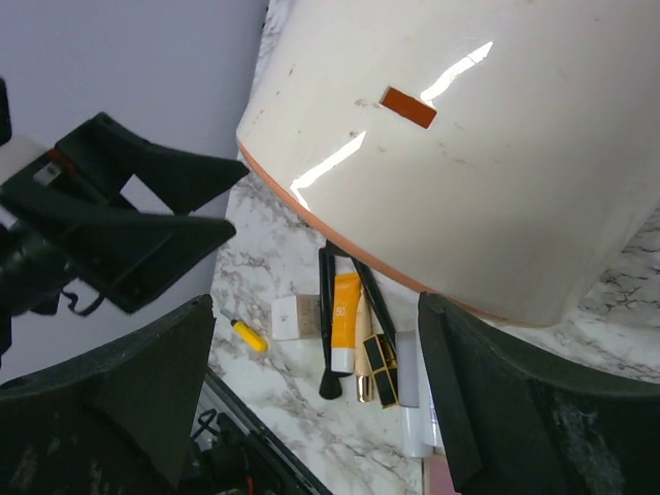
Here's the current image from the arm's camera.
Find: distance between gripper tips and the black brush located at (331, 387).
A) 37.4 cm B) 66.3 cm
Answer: A)
